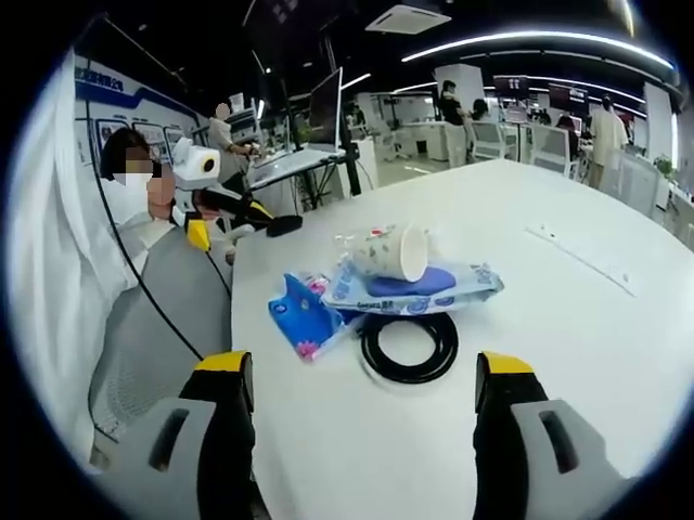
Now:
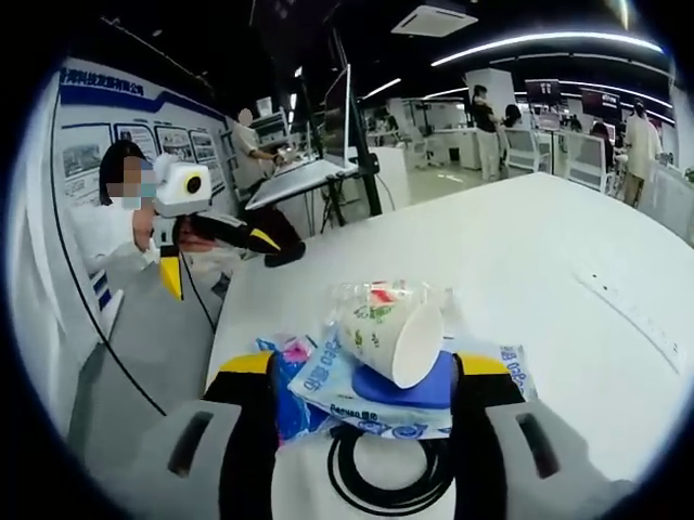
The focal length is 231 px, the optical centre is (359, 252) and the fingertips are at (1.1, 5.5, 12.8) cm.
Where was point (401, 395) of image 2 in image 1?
[407, 288]
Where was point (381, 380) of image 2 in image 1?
[391, 282]
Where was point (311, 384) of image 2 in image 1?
[338, 295]
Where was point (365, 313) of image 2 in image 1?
[373, 237]
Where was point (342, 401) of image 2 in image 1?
[364, 300]
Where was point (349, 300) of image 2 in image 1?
[355, 240]
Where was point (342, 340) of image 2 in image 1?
[356, 262]
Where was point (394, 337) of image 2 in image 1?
[398, 242]
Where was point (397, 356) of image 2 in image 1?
[402, 255]
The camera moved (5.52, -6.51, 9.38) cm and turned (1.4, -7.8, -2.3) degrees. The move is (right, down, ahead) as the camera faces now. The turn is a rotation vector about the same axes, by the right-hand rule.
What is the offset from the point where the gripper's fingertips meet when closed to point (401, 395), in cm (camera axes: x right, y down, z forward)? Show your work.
In image 1: (407, 288)
Lens distortion: too large to triangulate
Estimated depth ≈ 15.9 cm
Right of the camera ≈ 3.4 cm
Down from the camera ≈ 11.7 cm
Offset = (right, down, depth) - fingertips = (3.4, 11.7, 15.9) - (1.1, 5.5, 12.8) = (2.3, 6.2, 3.1) cm
Is that point where the fingertips would close? no
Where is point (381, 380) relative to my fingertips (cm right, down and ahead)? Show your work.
In image 1: (391, 282)
Lens distortion: too large to triangulate
Estimated depth ≈ 17.9 cm
Right of the camera ≈ 1.9 cm
Down from the camera ≈ 11.3 cm
Offset = (right, down, depth) - fingertips = (1.9, 11.3, 17.9) - (1.1, 5.5, 12.8) = (0.8, 5.8, 5.1) cm
Is that point where the fingertips would close? no
